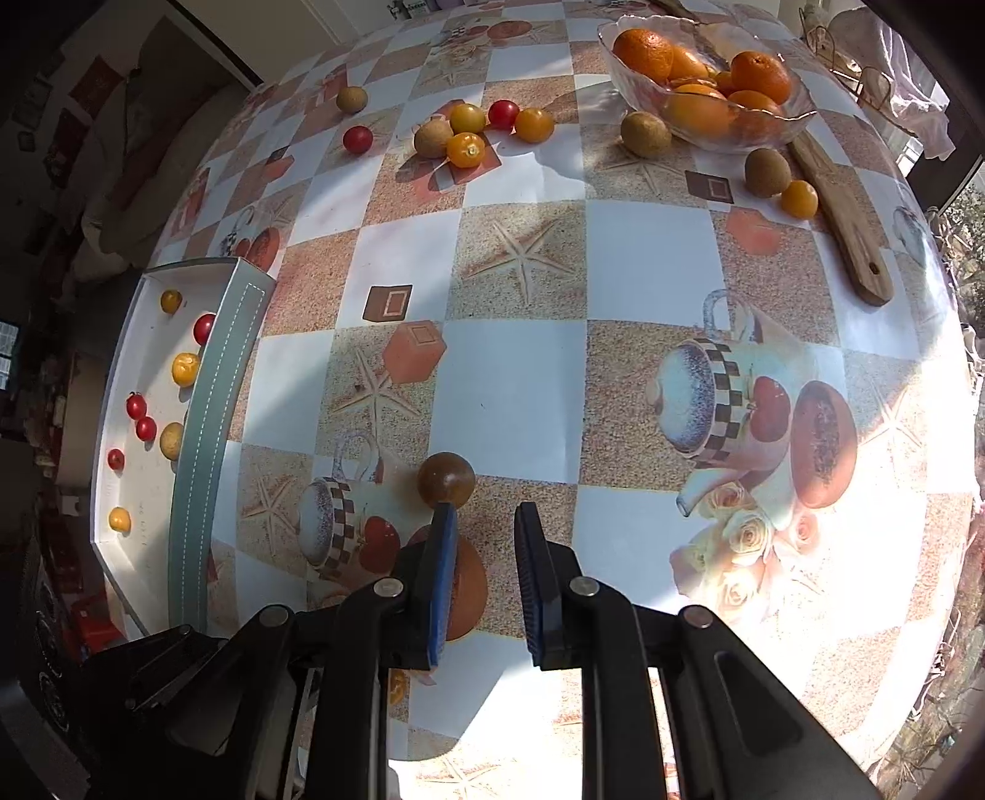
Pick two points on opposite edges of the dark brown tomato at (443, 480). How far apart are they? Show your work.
Real span ≈ 2.4 cm
Edges: (416, 480), (476, 480)
Span in the image = 476 - 416 = 60 px
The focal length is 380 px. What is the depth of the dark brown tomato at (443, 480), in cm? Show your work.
Distance = focal length · real span / span in the image = 380 · 2.4 / 60 = 15.2 cm
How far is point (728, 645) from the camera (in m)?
0.052
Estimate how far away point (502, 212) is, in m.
0.169
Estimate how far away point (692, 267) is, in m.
0.139
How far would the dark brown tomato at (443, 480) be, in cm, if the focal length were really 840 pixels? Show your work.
Distance = focal length · real span / span in the image = 840 · 2.4 / 60 = 33.6 cm
